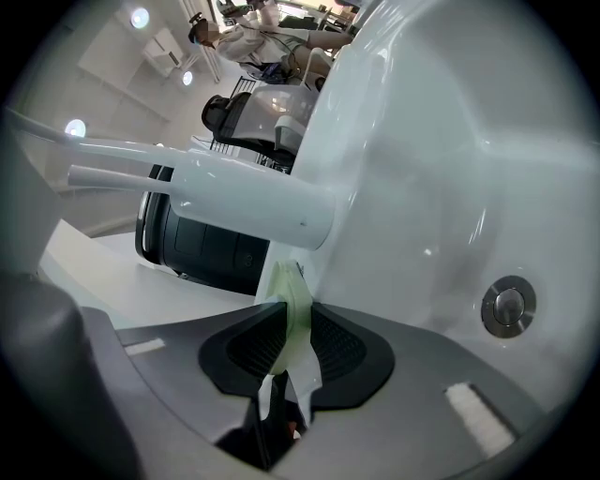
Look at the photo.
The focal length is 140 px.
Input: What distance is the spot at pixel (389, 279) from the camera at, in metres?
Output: I'd say 0.108 m.
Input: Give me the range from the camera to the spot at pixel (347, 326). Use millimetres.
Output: Looks like 69 mm.
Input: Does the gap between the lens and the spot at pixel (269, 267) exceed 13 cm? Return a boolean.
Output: true
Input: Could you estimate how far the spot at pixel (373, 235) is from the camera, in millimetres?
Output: Roughly 91 mm from the viewpoint.
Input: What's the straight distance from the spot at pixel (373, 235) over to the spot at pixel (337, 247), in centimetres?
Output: Approximately 2.6 cm.
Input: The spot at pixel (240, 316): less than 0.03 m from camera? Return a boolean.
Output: false
